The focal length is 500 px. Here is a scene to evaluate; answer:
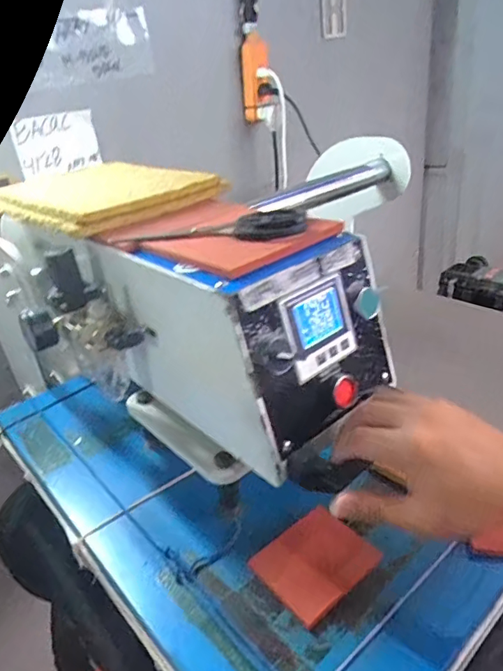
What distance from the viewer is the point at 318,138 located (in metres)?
2.315

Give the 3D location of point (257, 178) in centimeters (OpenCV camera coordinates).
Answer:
(1.5, -39.6, 125.3)

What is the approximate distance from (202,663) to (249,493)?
6.19 inches

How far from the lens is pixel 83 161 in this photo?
953mm

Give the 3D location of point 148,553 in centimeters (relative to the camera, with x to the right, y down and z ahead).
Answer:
(-9.8, 20.6, 47.0)

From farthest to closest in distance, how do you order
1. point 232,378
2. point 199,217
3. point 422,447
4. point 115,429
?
point 115,429 → point 199,217 → point 232,378 → point 422,447

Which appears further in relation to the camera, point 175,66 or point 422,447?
point 175,66

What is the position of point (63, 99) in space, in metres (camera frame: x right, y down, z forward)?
(-0.356, -0.446, 0.939)

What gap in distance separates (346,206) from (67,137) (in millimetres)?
567

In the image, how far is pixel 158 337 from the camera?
0.469 meters

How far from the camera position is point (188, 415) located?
1.595 ft

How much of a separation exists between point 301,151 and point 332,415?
910mm

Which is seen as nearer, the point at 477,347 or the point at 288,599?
the point at 288,599

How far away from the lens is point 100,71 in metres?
0.937

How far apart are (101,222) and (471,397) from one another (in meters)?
0.944

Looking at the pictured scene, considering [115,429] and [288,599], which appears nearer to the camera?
[288,599]

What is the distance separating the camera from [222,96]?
3.727 ft

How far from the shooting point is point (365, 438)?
0.352 meters

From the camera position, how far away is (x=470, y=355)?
42.88 inches

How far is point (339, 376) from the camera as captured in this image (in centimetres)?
41.5

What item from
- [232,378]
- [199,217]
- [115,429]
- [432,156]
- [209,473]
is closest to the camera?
[232,378]

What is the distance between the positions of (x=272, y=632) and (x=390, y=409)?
201 mm

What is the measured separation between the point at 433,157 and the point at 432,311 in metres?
0.890
